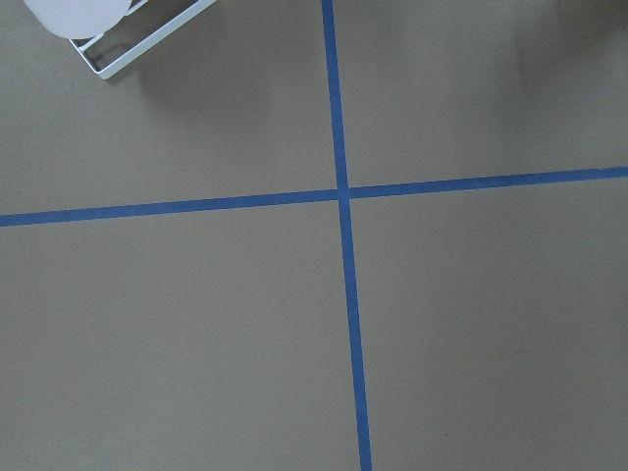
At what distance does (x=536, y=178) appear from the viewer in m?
0.408

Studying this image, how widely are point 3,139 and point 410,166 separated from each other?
0.363m

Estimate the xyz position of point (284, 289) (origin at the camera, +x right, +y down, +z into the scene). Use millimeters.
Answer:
(-27, 46, 403)

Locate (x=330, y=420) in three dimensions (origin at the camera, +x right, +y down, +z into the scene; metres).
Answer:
(0.014, 0.160, 0.400)

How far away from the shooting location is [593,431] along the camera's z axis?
402 mm

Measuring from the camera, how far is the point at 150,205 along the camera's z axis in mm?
404

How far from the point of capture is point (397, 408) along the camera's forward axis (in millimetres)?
401

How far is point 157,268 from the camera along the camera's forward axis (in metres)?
0.402

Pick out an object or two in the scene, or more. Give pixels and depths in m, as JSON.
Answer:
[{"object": "blue tape crossing", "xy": [342, 192], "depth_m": 0.406}]

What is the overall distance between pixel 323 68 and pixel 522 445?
0.378 meters

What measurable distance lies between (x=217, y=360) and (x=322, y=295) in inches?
4.26

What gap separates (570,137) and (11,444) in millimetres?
565

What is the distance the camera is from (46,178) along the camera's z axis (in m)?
0.404

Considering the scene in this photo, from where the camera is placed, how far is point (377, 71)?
1.343ft

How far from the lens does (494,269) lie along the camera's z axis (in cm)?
40.5
